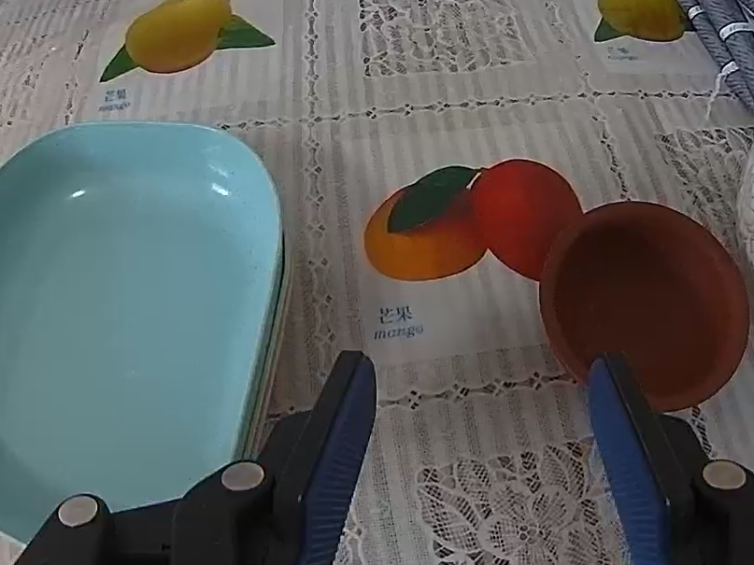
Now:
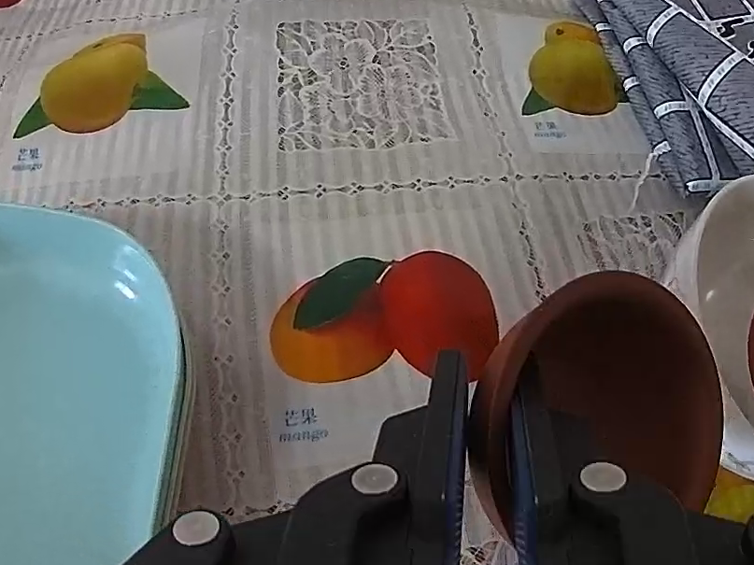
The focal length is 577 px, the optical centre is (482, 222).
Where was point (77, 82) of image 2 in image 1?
[163, 27]
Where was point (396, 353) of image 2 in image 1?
[489, 252]
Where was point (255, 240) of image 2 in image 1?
[346, 155]
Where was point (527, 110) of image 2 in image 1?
[599, 37]
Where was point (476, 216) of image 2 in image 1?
[558, 128]
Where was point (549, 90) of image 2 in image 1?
[618, 19]
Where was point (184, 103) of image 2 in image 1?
[270, 41]
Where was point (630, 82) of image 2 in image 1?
[694, 11]
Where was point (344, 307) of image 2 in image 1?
[436, 211]
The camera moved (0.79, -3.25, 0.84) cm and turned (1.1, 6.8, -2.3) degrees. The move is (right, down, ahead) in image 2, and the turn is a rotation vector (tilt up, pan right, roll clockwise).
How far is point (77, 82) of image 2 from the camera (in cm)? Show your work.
Same point in image 1: (163, 27)
Lens distortion: too large to triangulate
Estimated depth ≈ 21.6 cm
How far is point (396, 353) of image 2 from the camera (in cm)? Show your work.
Same point in image 1: (489, 252)
Lens distortion: small
With the camera's turn undone = (489, 252) rotated by (-1.1, -6.8, 2.3) degrees = (419, 262)
Parallax in y = 262 − 353 = -91 px
Pixels from centre = 262 − 222 = 40 px
Depth = (focal length × move down − pixels from centre × move ahead) / parallax = (577 × (-3.25) − 40 × 0.84) / (-91) = (-1875.25 − 33.6) / (-91) = -1908.85 / (-91) = 21.0 cm
